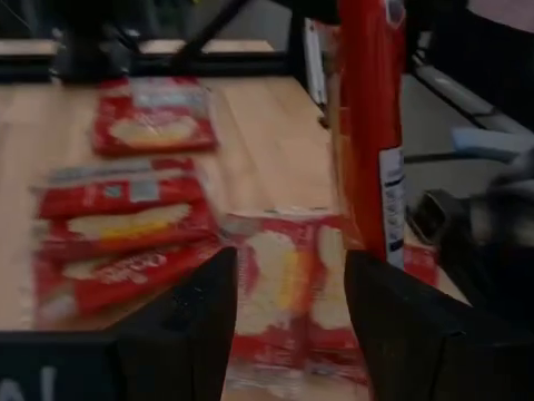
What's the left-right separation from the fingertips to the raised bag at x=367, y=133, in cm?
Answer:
right 1.8 cm
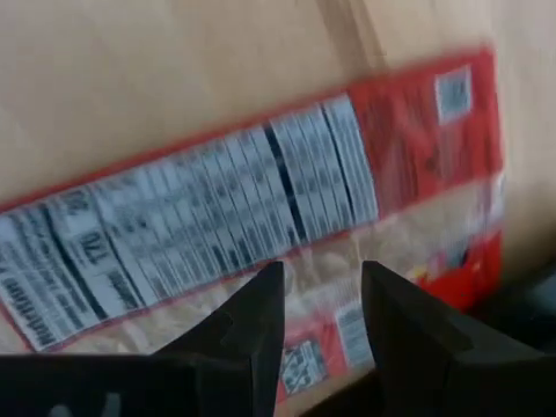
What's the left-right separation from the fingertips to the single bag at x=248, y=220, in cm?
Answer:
left 2.5 cm
